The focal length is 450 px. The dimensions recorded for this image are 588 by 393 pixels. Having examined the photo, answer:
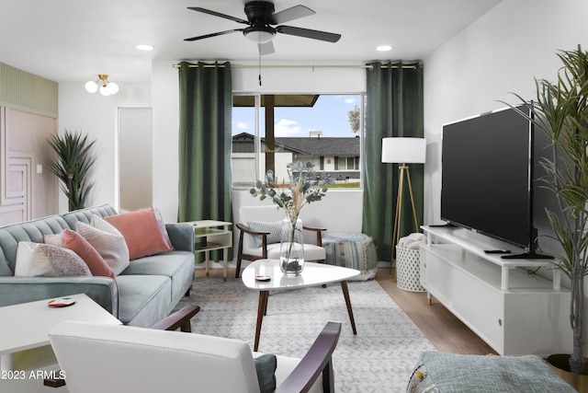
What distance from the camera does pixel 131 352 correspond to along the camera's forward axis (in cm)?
116

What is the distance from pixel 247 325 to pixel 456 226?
6.89 ft

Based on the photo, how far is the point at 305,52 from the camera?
5.07 meters

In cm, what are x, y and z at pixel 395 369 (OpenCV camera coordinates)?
(62, 105, 271)

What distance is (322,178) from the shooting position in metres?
5.37

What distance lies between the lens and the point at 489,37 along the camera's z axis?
3717 millimetres

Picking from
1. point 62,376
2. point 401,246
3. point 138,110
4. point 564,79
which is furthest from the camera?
point 138,110

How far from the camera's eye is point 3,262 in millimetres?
2488

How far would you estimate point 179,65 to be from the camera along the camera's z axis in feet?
17.4

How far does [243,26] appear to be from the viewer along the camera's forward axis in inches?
161

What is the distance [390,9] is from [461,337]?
2642 millimetres

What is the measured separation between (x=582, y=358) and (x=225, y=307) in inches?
106

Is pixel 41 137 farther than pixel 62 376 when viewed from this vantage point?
Yes

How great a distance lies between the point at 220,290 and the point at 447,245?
7.45 feet

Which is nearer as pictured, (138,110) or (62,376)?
(62,376)

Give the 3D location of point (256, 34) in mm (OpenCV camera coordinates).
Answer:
(-297, -1293, 3564)

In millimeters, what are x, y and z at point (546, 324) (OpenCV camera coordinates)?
(1464, 741, 2588)

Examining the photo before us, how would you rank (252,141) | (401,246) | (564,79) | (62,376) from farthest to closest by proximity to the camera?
(252,141), (401,246), (564,79), (62,376)

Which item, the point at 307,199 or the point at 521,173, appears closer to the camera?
the point at 521,173

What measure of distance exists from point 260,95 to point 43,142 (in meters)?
3.30

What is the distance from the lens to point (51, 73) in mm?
5973

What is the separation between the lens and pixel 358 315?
375 cm

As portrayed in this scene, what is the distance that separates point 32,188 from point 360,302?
190 inches
